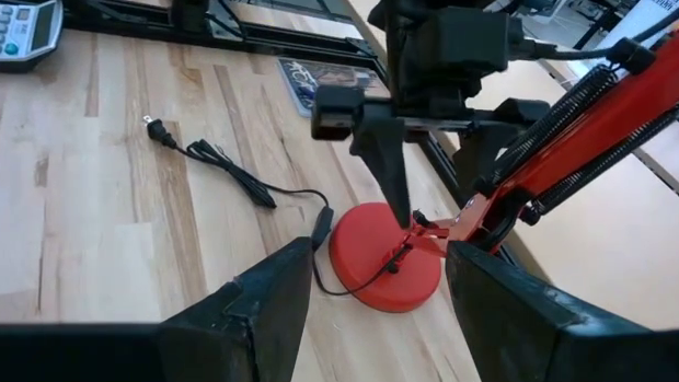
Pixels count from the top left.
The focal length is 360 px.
Operator: Farther one, the spot at x=564, y=286 or the spot at x=213, y=164?
Robot: The spot at x=564, y=286.
Operator: the spot at x=187, y=117 vs the spot at x=277, y=334, which is further away
Robot: The spot at x=187, y=117.
Operator: Is the spot at x=368, y=261 nearer than 0.71m to the camera or not? Yes or no?
Robot: Yes.
